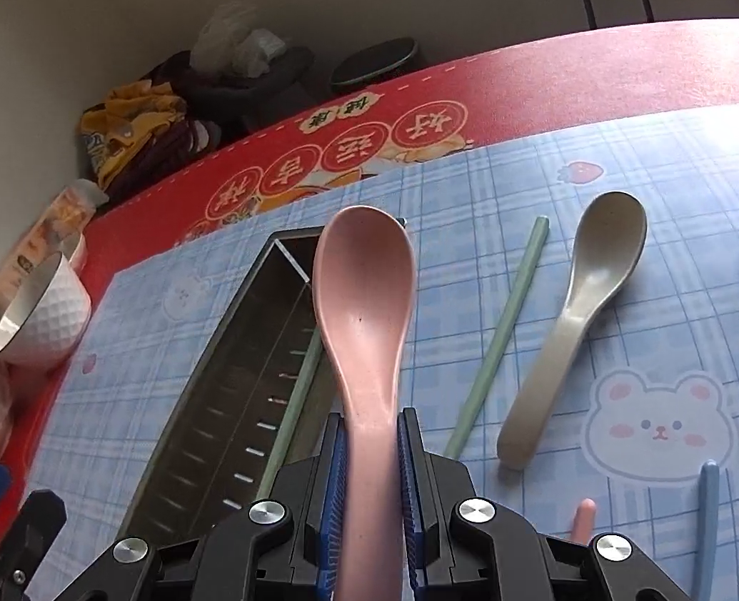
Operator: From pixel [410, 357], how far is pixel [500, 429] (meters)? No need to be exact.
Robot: Approximately 0.06 m
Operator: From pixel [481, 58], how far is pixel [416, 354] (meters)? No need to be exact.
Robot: Approximately 0.37 m
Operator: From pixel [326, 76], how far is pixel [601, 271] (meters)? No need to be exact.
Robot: Approximately 1.14 m
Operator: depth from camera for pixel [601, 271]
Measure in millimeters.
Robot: Approximately 189 mm
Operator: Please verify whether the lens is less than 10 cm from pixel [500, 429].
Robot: Nope
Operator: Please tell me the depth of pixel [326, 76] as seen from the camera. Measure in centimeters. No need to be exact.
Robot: Approximately 112 cm
